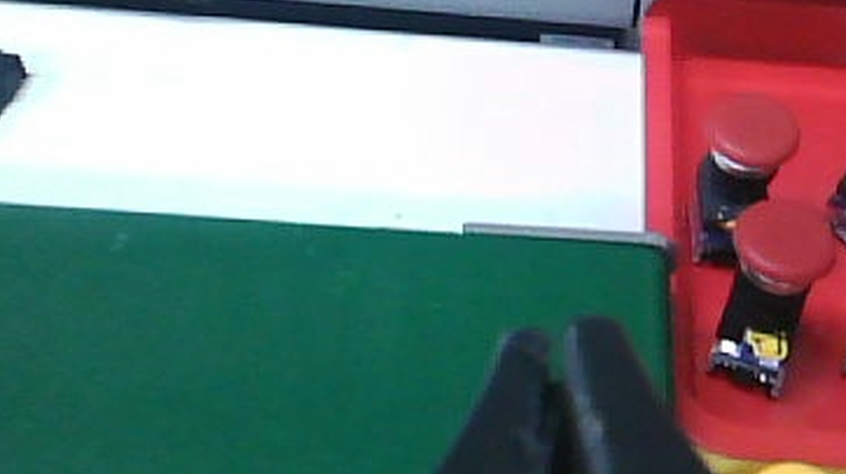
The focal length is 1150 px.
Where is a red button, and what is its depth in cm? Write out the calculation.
Location: (784, 239)
Edge pixels: (734, 247), (833, 247)
Span in pixels = 833 − 734 = 99 px
True span ≈ 3.6 cm
Distance from the camera = focal length × true span ÷ span in pixels = 1150 × 3.6 ÷ 99 = 41.8 cm
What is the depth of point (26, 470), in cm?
35.5
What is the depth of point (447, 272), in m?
0.412
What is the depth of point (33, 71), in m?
0.565
